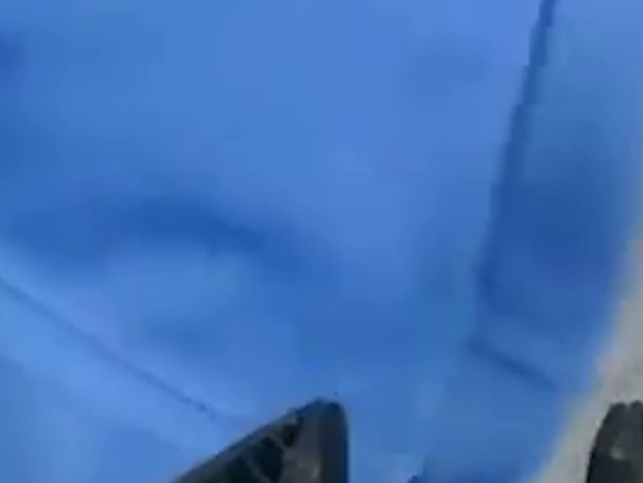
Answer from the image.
From this vantage point, how far off is the spot at (234, 120) (millimeters)? 162 mm.
Compute the depth of the spot at (151, 314) in camera coordinates. [millimeters] 163 mm.
What's the spatial distance between the spot at (634, 180) and the spot at (391, 71) (millimeters)? 43 mm.
Give the depth of the blue shirt at (71, 163) relative to the camera. [millimeters] 160 mm.
For this image, is the spot at (37, 270) less than 400 mm away from the camera? (Y/N) Y.
depth of the spot at (634, 180)
[millimeters] 170 mm.
